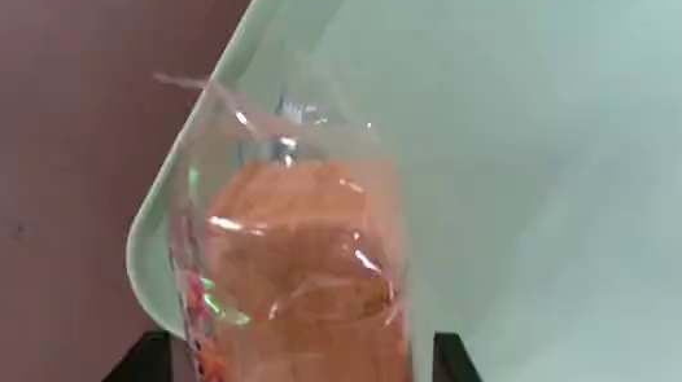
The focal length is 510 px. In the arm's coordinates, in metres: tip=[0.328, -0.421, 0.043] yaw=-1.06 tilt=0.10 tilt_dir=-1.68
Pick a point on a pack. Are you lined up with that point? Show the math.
Pack: at (297, 311)
Going straight down, the gripper lands at: (304, 344)
Gap right in the picture: about -0.002 m
Gap up in the picture: about 0.022 m
Picture right, in the arm's axes = (cos(yaw), sin(yaw)) = (cos(-1.06), sin(-1.06)) = (0.489, -0.872)
Picture up, in the arm's axes = (-sin(yaw), cos(yaw)) = (0.872, 0.489)
Move = gap right * picture right + gap up * picture up = -0.002 * (0.489, -0.872) + 0.022 * (0.872, 0.489) = (0.018, 0.013) m
Target = tip + move = (0.328, -0.421) + (0.018, 0.013) = (0.346, -0.408) m
Distance to move = sqrt(0.018^2 + 0.013^2) = 0.022 m
Lined up (within 0.02 m)? 0.022 >= 0.02, so no
